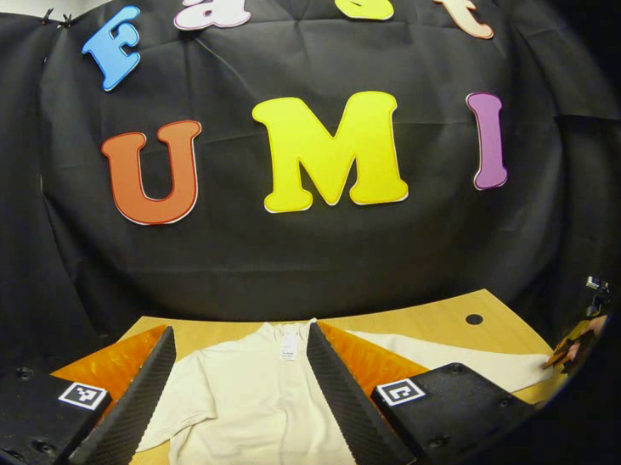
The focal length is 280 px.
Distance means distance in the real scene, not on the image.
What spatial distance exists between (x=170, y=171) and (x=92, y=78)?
1.675 feet

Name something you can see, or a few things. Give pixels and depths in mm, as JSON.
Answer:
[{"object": "cream knit long-sleeved garment", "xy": [246, 400], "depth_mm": 419}, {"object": "light wooden table", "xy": [433, 321], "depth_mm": 662}]

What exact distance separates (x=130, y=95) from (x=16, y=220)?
0.590 m

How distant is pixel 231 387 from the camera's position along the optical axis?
45.4 centimetres

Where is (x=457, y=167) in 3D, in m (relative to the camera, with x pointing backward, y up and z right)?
(-0.631, 0.180, 0.402)

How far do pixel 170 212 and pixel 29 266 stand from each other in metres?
0.562

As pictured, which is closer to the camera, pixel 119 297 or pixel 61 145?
pixel 61 145

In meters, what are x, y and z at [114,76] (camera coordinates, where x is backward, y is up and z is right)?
(-0.527, 0.541, -0.559)

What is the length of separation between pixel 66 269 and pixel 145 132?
1.983 feet

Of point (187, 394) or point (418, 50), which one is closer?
point (187, 394)

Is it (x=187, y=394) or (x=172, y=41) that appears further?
(x=172, y=41)

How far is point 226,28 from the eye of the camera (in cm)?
52.6

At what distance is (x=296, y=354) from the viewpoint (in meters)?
0.575

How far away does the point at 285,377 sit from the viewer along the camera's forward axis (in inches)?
19.55

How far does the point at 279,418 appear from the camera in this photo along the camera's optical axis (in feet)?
1.238

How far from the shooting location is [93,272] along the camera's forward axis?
2.243 ft

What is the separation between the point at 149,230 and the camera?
65.2cm

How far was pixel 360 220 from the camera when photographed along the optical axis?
654 mm
